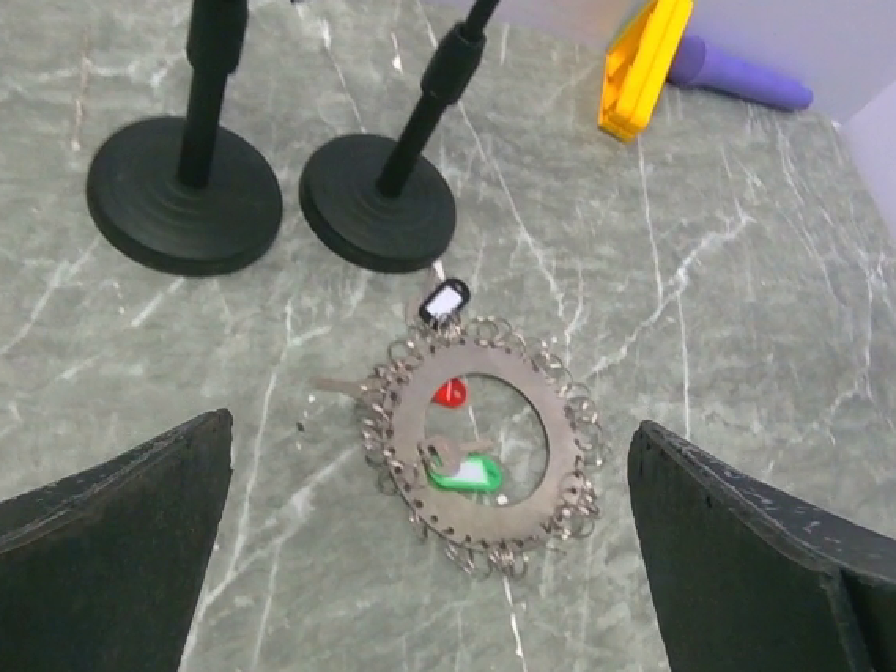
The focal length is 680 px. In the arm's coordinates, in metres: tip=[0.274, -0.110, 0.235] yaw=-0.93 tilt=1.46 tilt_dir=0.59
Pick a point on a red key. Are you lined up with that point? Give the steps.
Red key: at (451, 394)
Going straight down, the gripper lands at: (242, 610)
Offset right in the image ≈ 0.103 m
Offset up in the image ≈ 0.138 m
Image right, in the arm's axes = (cos(yaw), sin(yaw)) = (cos(-0.93), sin(-0.93)) = (0.598, -0.802)
Image up, in the arm's axes = (-sin(yaw), cos(yaw)) = (0.802, 0.598)
Move = offset right × image right + offset up × image up = 0.103 × (0.598, -0.802) + 0.138 × (0.802, 0.598) = (0.172, 0.000) m
Target = tip + move = (0.274, -0.110) + (0.172, 0.000) = (0.446, -0.110) m
Distance to move = √(0.172² + 0.000²) = 0.172 m
Lined up (within 0.02 m)? 0.172 ≥ 0.02, so no
